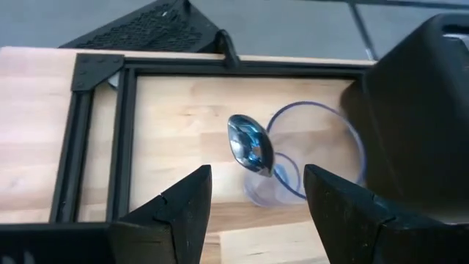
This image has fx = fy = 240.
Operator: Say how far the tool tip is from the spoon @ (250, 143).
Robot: Roughly 2.3 in.
